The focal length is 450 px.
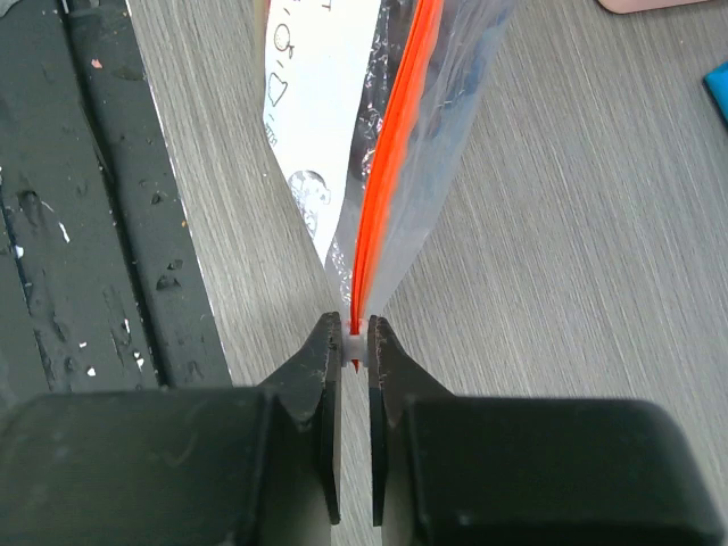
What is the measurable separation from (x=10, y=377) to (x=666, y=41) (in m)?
0.550

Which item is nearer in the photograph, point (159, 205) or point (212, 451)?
point (212, 451)

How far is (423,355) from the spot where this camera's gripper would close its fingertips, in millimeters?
177

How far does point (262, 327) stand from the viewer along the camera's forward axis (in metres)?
0.297

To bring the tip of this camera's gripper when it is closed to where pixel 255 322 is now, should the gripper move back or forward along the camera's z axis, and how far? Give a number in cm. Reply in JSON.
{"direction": "forward", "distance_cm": 14.7}

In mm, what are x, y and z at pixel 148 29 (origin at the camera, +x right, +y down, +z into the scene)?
(-147, -165, 298)

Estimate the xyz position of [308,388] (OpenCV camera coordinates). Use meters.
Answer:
(-0.011, 0.022, 0.084)

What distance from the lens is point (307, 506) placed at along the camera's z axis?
69 mm

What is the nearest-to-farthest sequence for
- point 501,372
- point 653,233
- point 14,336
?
point 14,336 → point 501,372 → point 653,233

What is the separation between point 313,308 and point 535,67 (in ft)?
0.848

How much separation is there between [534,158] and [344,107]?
25.4cm

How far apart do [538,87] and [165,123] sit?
0.922 feet

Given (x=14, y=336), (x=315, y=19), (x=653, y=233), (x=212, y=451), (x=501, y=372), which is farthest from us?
(x=653, y=233)

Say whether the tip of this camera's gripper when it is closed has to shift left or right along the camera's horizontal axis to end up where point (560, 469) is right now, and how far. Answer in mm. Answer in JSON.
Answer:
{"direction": "right", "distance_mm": 17}

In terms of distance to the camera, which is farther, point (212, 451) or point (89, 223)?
point (89, 223)

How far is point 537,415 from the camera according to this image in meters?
0.034

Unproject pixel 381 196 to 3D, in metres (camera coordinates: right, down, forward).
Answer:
(0.005, -0.022, 0.127)

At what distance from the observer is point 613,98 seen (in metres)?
0.364

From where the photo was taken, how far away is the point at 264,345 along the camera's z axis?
297 mm

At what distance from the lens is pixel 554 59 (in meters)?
0.356

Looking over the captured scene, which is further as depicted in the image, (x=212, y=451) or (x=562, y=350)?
(x=562, y=350)

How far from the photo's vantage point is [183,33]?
0.303 m

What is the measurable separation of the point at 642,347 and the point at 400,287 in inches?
7.99

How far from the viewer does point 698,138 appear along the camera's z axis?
0.377m

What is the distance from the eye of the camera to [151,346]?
0.286 meters

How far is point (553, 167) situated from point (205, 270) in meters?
0.271

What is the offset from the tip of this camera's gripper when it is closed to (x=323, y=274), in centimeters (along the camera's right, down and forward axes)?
(-2.6, -1.6, 15.8)
